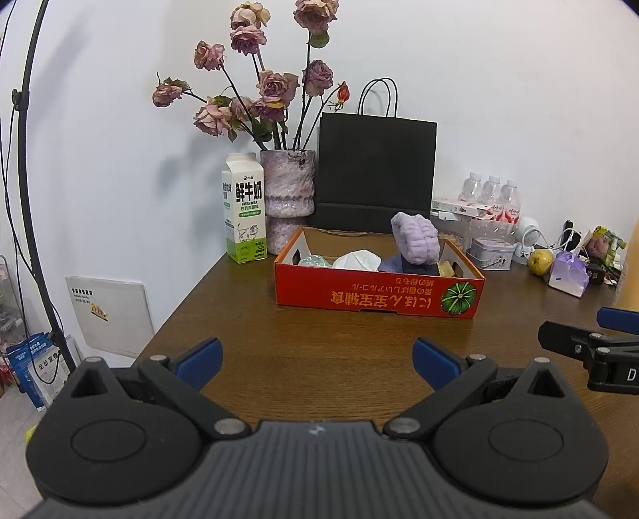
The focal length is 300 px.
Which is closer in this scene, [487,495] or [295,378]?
[487,495]

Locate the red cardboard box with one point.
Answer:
(378, 296)

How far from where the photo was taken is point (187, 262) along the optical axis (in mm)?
827

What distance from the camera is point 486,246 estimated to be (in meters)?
0.630

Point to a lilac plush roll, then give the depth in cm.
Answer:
[415,238], 42.4 cm

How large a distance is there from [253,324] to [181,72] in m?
0.709

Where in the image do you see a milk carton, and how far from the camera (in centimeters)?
[245, 214], 60.3 centimeters

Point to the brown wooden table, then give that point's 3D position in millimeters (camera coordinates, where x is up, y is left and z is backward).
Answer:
(320, 343), at (-100, -3, -379)

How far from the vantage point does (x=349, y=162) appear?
1.999 ft

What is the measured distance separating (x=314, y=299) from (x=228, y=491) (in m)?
0.418

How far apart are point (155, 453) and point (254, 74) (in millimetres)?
800

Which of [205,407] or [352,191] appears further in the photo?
[352,191]

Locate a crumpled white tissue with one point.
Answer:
(358,262)

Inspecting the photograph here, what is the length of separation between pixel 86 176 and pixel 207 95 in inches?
19.89

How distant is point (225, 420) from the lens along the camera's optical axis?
6.1cm

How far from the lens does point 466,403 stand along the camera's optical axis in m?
0.069

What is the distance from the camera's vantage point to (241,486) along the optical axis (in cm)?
4.0

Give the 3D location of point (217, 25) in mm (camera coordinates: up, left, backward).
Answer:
(651, 271, -576)

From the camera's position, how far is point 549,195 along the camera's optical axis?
2.297 ft

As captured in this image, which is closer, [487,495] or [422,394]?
[487,495]

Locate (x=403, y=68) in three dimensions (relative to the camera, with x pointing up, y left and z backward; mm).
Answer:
(500, -216, -612)

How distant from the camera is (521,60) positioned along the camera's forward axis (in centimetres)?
55.5

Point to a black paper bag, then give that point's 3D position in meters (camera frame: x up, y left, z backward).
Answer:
(376, 172), at (0.202, -0.124, -0.611)
